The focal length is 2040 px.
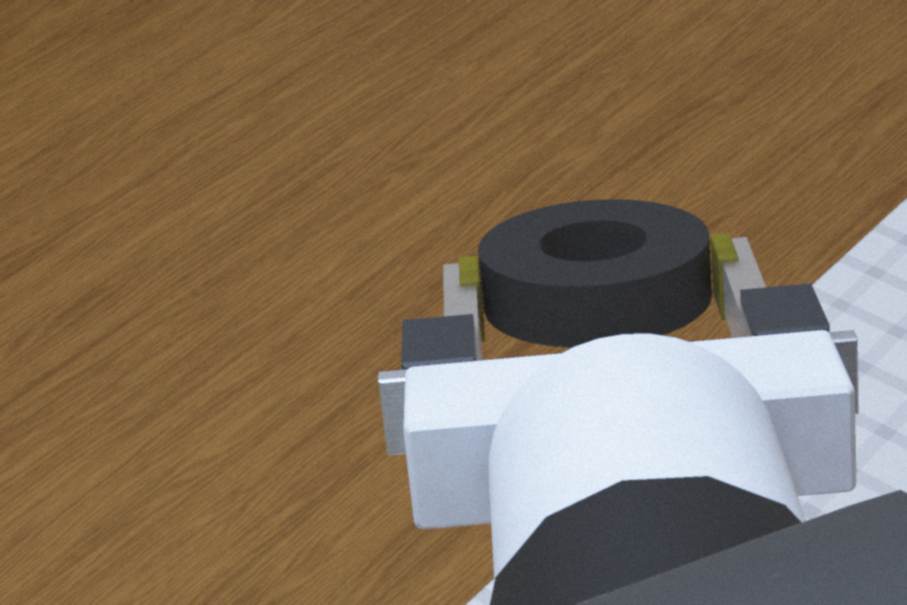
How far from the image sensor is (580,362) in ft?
1.534

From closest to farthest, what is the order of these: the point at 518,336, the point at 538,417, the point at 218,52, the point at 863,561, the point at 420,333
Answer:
the point at 863,561
the point at 538,417
the point at 420,333
the point at 518,336
the point at 218,52

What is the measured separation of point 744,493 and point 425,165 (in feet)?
6.322

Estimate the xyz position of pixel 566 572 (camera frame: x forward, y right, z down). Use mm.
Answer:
(384, 21, 51)

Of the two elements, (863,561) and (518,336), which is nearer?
(863,561)

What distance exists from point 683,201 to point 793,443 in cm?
177.7

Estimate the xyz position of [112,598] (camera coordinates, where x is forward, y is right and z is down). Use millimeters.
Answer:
(1837, -307, 267)

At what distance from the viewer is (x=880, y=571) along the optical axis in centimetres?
33.9

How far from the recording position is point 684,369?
46.0cm

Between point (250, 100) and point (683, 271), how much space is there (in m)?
1.890

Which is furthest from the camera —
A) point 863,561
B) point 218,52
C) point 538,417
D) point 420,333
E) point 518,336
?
point 218,52

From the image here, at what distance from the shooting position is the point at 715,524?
0.386 metres

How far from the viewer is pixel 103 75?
2.479m

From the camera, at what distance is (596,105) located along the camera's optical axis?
2.398m

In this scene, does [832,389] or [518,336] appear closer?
[832,389]

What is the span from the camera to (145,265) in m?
2.198

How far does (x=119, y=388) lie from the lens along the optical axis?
2050 millimetres

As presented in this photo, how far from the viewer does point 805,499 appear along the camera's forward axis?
2.820ft

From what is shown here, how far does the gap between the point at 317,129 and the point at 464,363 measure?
1881 mm

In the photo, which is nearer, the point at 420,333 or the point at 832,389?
the point at 832,389

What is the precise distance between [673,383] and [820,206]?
1.826 m

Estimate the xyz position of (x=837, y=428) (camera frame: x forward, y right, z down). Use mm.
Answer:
(488, 92, 30)

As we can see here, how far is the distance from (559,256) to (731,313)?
6.9cm
